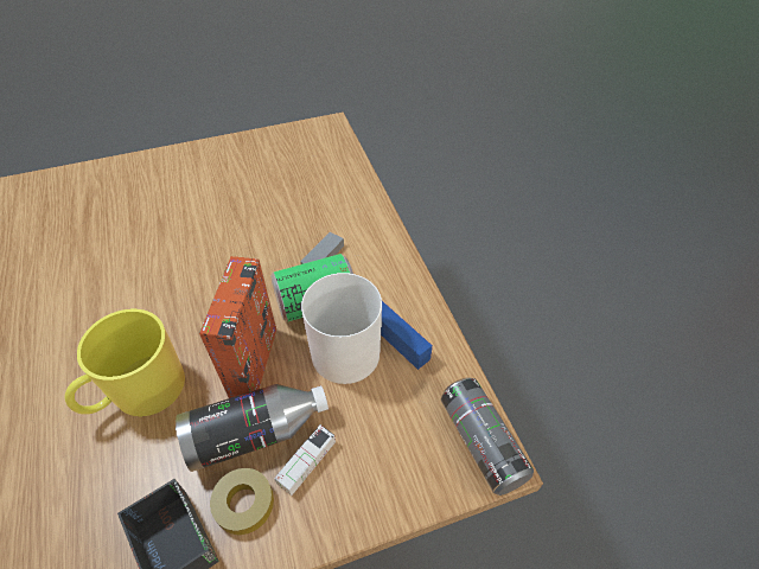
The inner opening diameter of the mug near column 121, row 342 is 9.2 centimetres.
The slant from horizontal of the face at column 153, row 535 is 0°.
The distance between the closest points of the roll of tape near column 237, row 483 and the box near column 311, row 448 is 0.7 centimetres.
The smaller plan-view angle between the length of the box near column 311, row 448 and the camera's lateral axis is 54°.
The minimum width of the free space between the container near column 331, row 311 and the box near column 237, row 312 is 5.6 centimetres.
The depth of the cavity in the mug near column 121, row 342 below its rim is 9.8 centimetres.
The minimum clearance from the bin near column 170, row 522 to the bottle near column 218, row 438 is 1.7 centimetres.
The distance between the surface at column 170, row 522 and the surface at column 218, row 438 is 10.9 centimetres.
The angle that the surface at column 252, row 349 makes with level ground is 90°.
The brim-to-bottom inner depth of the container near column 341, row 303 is 11.3 centimetres.
